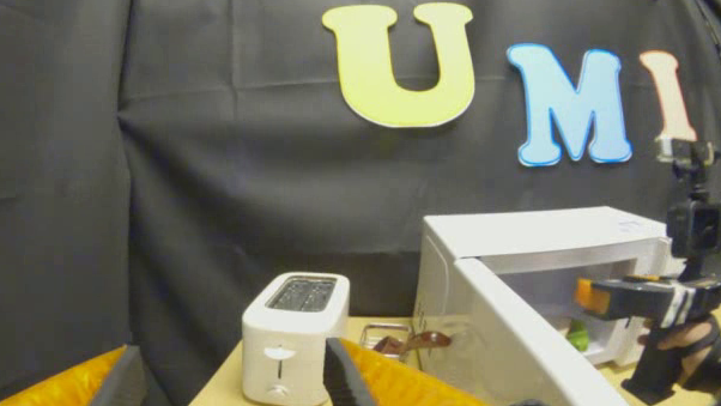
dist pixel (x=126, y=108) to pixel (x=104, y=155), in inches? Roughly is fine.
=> 6 in
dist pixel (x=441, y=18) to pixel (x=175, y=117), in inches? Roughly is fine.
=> 27 in
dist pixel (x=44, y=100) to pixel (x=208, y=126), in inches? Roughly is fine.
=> 15 in
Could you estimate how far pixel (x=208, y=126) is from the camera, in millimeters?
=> 782 mm
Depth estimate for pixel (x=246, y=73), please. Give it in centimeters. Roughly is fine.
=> 79 cm
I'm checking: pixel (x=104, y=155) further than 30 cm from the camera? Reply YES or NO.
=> YES
